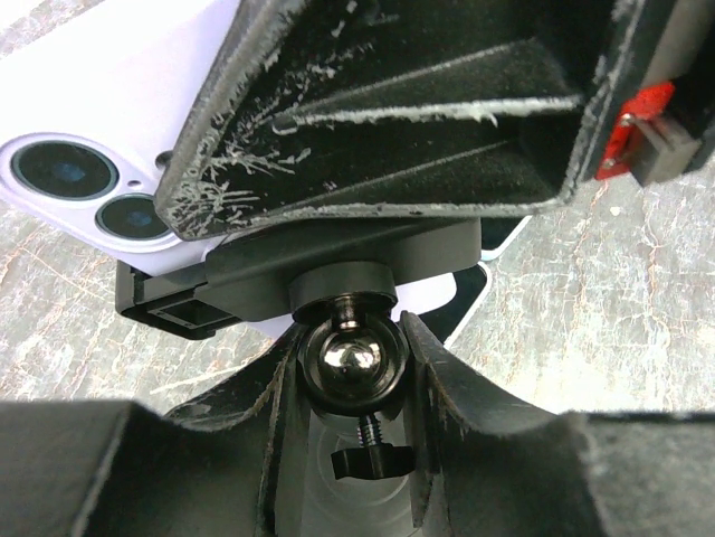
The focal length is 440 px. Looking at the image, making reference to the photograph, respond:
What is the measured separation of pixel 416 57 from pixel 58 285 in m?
0.331

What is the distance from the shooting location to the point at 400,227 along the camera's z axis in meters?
0.098

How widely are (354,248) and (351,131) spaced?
3.1cm

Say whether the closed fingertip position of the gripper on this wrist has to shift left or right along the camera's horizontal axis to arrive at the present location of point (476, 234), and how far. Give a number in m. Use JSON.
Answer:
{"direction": "right", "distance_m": 0.028}

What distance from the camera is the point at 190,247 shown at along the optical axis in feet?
0.348

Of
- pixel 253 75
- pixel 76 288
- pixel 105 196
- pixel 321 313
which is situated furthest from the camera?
pixel 76 288

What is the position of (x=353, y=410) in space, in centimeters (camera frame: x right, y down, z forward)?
(-0.2, 2.4, 7.5)

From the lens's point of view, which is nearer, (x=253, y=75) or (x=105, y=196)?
(x=253, y=75)

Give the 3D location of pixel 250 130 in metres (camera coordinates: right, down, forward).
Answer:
(-0.019, -0.023, 0.072)

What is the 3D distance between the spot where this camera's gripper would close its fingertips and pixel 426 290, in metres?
0.026

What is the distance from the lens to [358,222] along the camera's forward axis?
0.100 meters

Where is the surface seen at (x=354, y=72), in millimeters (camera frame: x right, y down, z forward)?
(-1, -31, 67)

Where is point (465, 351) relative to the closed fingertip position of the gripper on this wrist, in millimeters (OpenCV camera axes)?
(66, 33, 130)

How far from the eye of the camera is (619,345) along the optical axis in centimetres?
27.8

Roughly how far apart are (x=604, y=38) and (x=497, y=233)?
25.2 centimetres

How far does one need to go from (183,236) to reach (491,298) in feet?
0.778

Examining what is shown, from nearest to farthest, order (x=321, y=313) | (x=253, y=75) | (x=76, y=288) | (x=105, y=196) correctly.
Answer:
(x=253, y=75) → (x=105, y=196) → (x=321, y=313) → (x=76, y=288)

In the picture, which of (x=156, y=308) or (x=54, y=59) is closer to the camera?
(x=54, y=59)

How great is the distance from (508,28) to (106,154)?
0.072 meters

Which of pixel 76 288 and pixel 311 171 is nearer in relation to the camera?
pixel 311 171

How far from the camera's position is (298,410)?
0.074 metres

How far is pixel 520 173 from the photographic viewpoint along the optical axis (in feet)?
0.266

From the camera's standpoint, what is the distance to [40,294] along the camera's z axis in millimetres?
305

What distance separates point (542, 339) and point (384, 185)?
0.768ft

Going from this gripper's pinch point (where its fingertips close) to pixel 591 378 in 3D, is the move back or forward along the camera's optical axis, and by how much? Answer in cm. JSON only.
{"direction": "forward", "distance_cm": 12.1}

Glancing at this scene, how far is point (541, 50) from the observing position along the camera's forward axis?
6.7cm

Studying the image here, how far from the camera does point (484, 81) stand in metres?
0.067
